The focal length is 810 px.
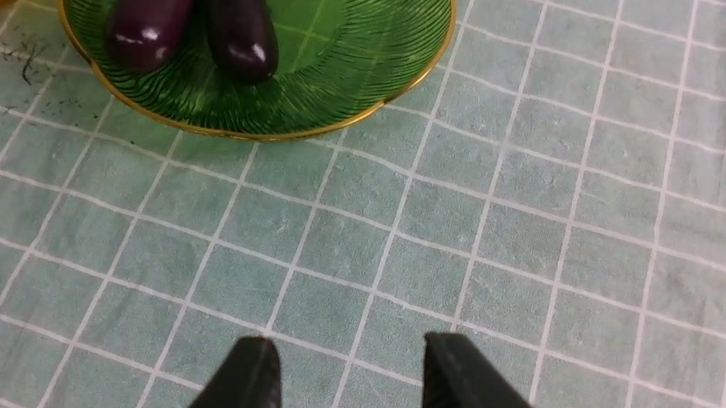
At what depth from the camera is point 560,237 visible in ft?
1.547

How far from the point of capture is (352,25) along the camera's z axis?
1.749 ft

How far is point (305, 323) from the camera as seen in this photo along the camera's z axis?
44.0cm

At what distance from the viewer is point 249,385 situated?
0.320 ft

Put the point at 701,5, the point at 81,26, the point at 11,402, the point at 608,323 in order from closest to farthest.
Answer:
the point at 11,402 < the point at 608,323 < the point at 81,26 < the point at 701,5

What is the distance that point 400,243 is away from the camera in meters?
0.465

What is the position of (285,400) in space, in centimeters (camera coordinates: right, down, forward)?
(-4.1, 10.2, 42.1)

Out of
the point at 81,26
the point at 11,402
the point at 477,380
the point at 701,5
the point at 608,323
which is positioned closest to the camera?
the point at 477,380

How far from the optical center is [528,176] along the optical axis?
49.0 cm

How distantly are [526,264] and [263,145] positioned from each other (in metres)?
0.170

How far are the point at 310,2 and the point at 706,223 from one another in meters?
0.284

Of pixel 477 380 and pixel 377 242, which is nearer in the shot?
pixel 477 380

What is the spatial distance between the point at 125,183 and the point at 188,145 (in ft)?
0.144

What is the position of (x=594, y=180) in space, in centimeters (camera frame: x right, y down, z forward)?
(13.8, -1.4, 49.0)

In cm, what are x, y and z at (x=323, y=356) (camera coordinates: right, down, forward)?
(-2.1, 8.2, 43.2)

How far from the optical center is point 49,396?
0.415m

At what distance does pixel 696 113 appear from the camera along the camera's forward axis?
0.517 meters

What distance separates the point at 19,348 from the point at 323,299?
0.164m

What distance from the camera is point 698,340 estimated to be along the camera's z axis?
1.475ft

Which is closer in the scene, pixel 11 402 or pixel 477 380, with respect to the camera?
pixel 477 380

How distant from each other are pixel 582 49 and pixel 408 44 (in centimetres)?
11.7

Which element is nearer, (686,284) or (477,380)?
(477,380)
